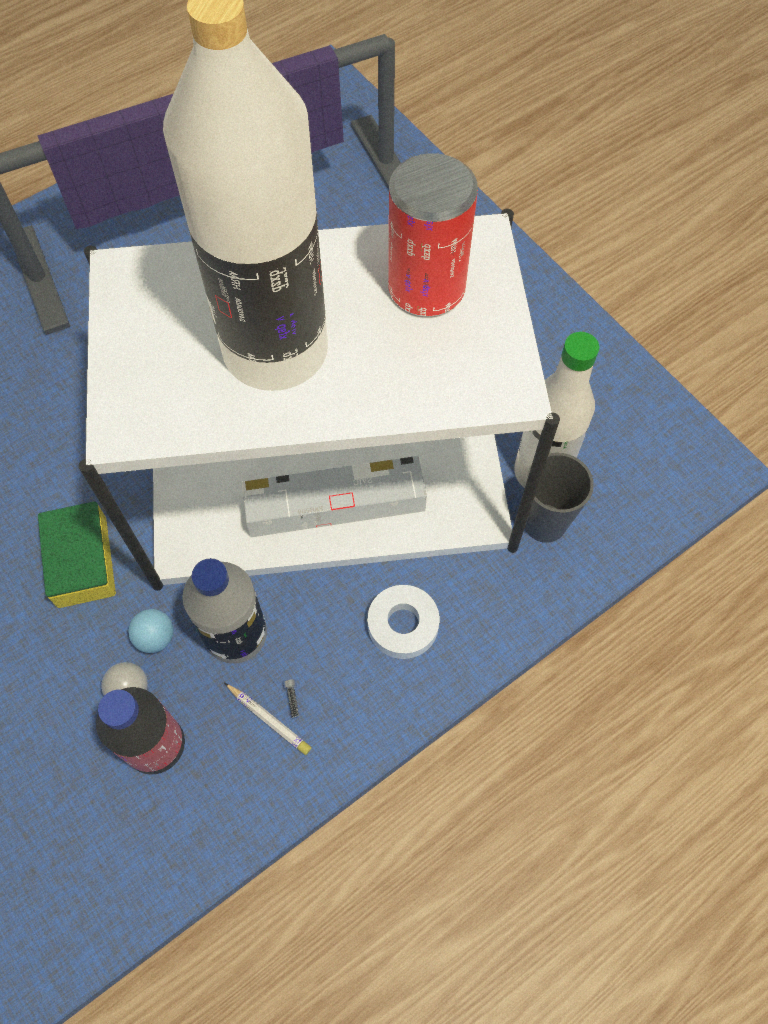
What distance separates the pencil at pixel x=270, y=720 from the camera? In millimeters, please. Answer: Approx. 911 mm.
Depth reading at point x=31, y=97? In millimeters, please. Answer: Approx. 2406 mm.
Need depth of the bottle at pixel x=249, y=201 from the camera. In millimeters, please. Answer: Approx. 580 mm.
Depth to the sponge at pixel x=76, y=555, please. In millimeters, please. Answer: Approx. 951 mm.
